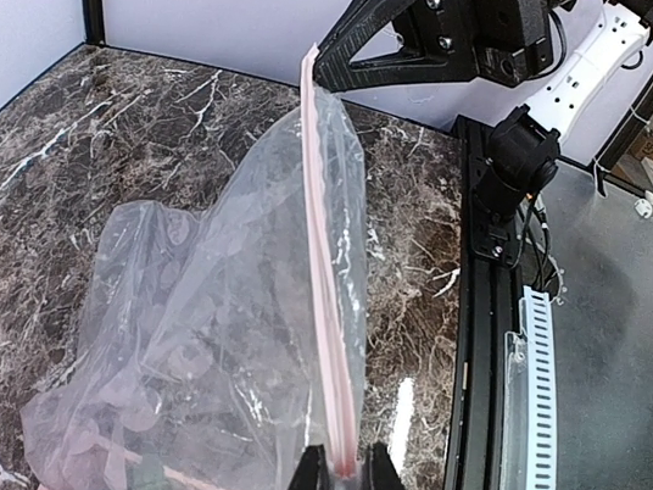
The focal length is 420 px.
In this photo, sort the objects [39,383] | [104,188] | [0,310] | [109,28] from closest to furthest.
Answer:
[39,383], [0,310], [104,188], [109,28]

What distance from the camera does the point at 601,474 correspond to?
33.6 centimetres

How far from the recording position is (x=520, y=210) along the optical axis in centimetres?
54.6

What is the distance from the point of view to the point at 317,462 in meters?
0.081

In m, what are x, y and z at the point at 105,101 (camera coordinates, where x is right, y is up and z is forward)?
(-0.331, 0.212, 0.540)

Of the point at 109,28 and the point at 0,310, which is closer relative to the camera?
the point at 0,310

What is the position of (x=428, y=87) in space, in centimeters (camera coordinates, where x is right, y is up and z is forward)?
(17.2, 26.7, 66.2)

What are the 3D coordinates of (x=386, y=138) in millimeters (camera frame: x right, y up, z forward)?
(89, 157, 599)

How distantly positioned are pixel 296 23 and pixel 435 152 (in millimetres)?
310

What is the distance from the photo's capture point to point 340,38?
16.7cm

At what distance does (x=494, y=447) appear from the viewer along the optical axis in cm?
34.6

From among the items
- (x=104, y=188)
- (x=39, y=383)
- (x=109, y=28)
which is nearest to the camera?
(x=39, y=383)

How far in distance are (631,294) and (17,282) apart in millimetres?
791

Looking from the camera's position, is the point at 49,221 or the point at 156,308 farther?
the point at 49,221

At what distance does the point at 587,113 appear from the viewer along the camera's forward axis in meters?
0.605

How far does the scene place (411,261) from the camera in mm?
466

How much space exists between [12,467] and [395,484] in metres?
0.362

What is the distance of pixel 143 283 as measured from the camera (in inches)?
14.96

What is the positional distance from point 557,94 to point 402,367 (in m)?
0.348

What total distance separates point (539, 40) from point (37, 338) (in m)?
0.446

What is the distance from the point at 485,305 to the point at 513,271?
7.7 centimetres

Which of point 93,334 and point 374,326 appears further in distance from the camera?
point 374,326

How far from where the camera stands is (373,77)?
0.181m
